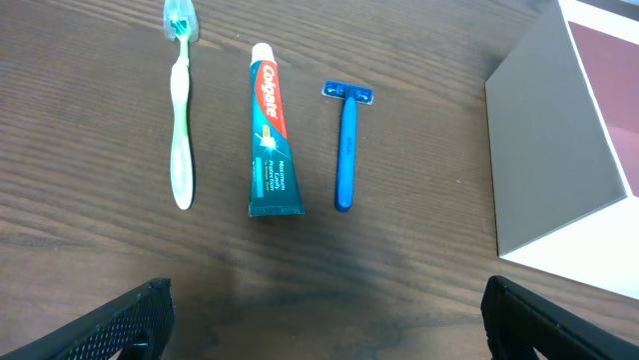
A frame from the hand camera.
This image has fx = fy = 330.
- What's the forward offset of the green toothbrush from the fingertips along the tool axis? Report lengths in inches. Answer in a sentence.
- The fingertips would come level with the green toothbrush after a forward move of 8.6 in.
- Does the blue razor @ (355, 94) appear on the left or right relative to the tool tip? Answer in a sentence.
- Aligning the TCP with the blue razor requires a shift to the right.
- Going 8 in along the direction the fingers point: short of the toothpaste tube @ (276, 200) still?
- no
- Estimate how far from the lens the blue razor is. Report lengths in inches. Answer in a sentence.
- The estimated depth of the blue razor from the camera is 10.5 in.
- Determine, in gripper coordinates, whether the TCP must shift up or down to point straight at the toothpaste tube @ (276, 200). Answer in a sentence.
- In the gripper frame, pointing straight at the toothpaste tube @ (276, 200) requires the gripper to move down.
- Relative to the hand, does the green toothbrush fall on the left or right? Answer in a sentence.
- Relative to the end effector, the green toothbrush falls on the left.
